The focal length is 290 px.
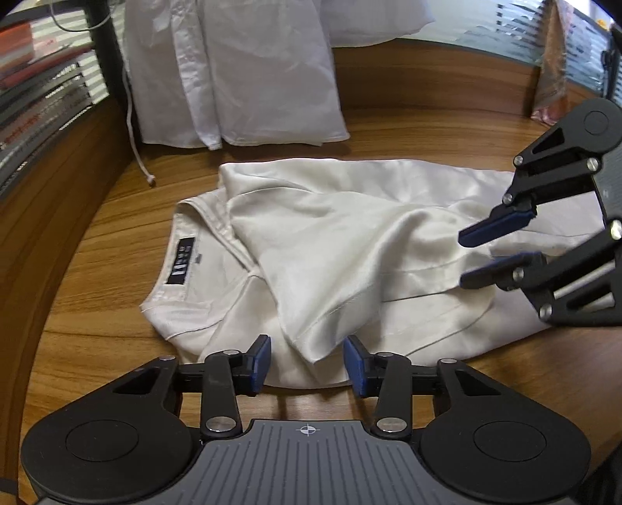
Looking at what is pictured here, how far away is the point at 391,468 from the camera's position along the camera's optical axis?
1.70 inches

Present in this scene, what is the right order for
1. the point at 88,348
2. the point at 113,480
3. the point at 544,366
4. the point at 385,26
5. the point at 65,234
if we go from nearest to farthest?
the point at 113,480 → the point at 544,366 → the point at 88,348 → the point at 65,234 → the point at 385,26

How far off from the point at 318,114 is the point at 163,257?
241 millimetres

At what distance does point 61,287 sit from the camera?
0.239 metres

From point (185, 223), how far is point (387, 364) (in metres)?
0.248

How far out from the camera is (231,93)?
1.052 ft

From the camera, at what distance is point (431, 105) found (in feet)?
1.463

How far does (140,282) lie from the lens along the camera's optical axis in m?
0.233

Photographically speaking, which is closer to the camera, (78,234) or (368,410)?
(368,410)

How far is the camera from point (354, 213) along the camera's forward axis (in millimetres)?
223

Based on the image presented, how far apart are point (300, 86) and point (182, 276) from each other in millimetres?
256

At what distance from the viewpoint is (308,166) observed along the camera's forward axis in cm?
26.5

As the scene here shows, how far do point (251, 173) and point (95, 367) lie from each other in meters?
0.224

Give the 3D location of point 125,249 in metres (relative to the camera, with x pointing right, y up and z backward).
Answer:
(-0.195, 0.021, -0.264)

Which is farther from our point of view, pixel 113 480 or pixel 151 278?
pixel 151 278

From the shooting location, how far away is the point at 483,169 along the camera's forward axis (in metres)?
0.294

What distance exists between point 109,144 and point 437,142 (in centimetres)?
50.6

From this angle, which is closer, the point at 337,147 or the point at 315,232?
the point at 315,232

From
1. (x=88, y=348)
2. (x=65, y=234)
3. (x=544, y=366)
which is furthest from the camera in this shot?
(x=65, y=234)

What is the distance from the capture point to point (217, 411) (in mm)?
61

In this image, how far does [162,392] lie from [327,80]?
1.137ft

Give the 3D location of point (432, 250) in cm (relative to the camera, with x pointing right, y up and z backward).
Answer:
(9.0, 1.3, -19.7)

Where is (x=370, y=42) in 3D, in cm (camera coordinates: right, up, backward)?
(10.1, 37.1, -35.9)
